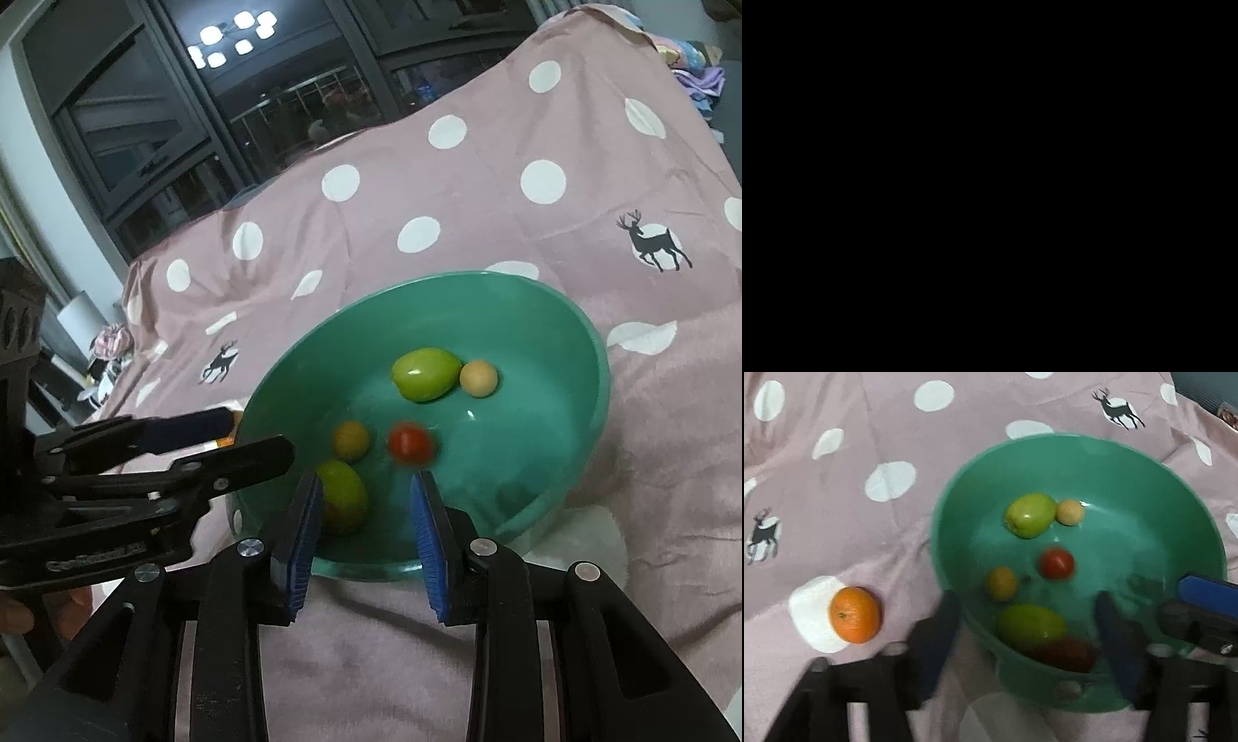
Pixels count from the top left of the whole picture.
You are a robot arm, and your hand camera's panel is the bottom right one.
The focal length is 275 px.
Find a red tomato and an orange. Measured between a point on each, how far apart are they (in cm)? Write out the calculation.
Red tomato: at (1056, 564), depth ≈ 21.8 cm
Orange: at (855, 615), depth ≈ 16.2 cm
Offset in the image plane ≈ 15.2 cm
Depth offset = 21.8 − 16.2 = 5.6 cm
Straight-line distance = √(offset in the image plane² + depth offset²) = √(15.2² + 5.6²) = 16.2 cm
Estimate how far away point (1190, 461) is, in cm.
38.6
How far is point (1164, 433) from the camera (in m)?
0.459
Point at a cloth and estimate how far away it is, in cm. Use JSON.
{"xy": [895, 414], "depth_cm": 38.1}
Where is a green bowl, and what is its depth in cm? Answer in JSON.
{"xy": [1187, 503], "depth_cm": 20.7}
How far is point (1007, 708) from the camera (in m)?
0.136
